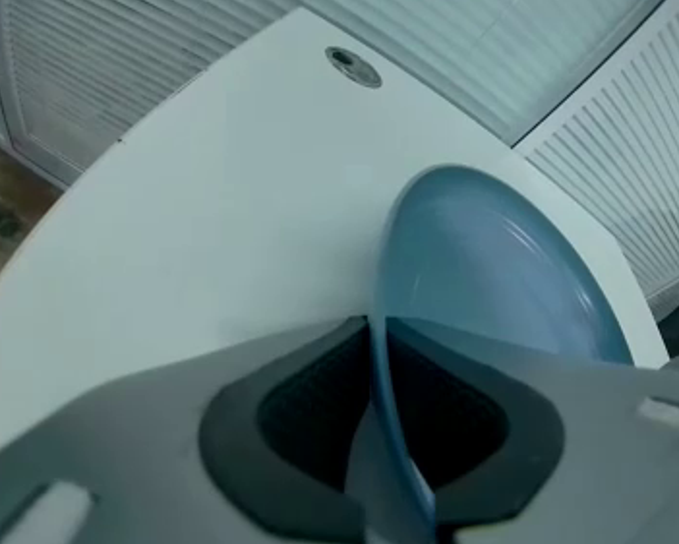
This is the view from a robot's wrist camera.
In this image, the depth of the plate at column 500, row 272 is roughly 19.1 cm.
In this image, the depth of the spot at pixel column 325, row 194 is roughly 15.3 cm.
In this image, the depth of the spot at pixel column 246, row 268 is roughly 11.6 cm.
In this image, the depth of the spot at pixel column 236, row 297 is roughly 11.1 cm.
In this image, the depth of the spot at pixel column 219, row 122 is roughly 13.3 cm.
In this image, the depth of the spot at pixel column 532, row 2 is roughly 21.5 cm.
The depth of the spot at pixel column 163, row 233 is 10.3 cm.
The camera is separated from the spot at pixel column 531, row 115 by 35.2 cm.
